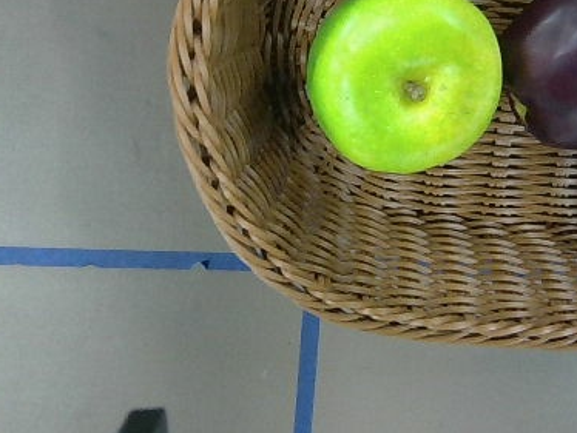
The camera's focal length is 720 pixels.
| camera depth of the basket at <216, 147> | 29.0 cm |
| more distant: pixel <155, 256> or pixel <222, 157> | pixel <155, 256> |
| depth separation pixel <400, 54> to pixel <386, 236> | 8.4 cm |
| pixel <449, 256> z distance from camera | 35.2 cm |
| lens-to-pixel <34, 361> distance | 39.0 cm |
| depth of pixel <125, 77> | 34.5 cm |
